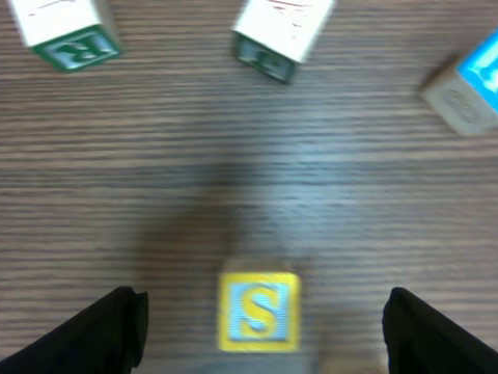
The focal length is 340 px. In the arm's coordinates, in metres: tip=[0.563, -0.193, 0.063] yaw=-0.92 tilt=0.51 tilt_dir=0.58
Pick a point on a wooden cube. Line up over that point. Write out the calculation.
Wooden cube: at (483, 94)
Going straight down, the gripper lands at: (246, 281)
Gap right in the image ≈ 0.094 m
Gap up in the image ≈ 0.074 m
Image right, in the arm's axes = (cos(yaw), sin(yaw)) = (cos(-0.92), sin(-0.92)) = (0.606, -0.796)
Image up, in the arm's axes = (-sin(yaw), cos(yaw)) = (0.796, 0.606)
Move = gap right × image right + gap up × image up = 0.094 × (0.606, -0.796) + 0.074 × (0.796, 0.606) = (0.116, -0.030) m
New position = tip + move = (0.563, -0.193) + (0.116, -0.030) = (0.679, -0.223) m
Length of the move = √(0.116² + (-0.030)²) = 0.120 m
Lined up before moving (within 0.02 m)? 0.120 ≥ 0.02, so no
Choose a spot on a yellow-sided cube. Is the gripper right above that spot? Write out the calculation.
Yellow-sided cube: at (259, 285)
Going straight down, the gripper lands at: (246, 281)
Gap right in the image ≈ 0.005 m
Gap up in the image ≈ -0.001 m
Image right, in the arm's axes = (cos(yaw), sin(yaw)) = (cos(-0.92), sin(-0.92)) = (0.606, -0.796)
Image up, in the arm's axes = (-sin(yaw), cos(yaw)) = (0.796, 0.606)
Move = gap right × image right + gap up × image up = 0.005 × (0.606, -0.796) + (-0.001) × (0.796, 0.606) = (0.002, -0.005) m
New position = tip + move = (0.563, -0.193) + (0.002, -0.005) = (0.565, -0.198) m
Length of the move = √(0.002² + (-0.005)²) = 0.005 m
Lined up (within 0.02 m)? 0.005 < 0.02, so yes
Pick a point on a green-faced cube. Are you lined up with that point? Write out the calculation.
Green-faced cube: at (278, 25)
Going straight down, the gripper lands at: (246, 281)
Gap right in the image ≈ 0.012 m
Gap up in the image ≈ 0.099 m
Image right, in the arm's axes = (cos(yaw), sin(yaw)) = (cos(-0.92), sin(-0.92)) = (0.606, -0.796)
Image up, in the arm's axes = (-sin(yaw), cos(yaw)) = (0.796, 0.606)
Move = gap right × image right + gap up × image up = 0.012 × (0.606, -0.796) + 0.099 × (0.796, 0.606) = (0.086, 0.050) m
New position = tip + move = (0.563, -0.193) + (0.086, 0.050) = (0.649, -0.143) m
Length of the move = √(0.086² + 0.050²) = 0.099 m
Lined up (within 0.02 m)? 0.099 ≥ 0.02, so no
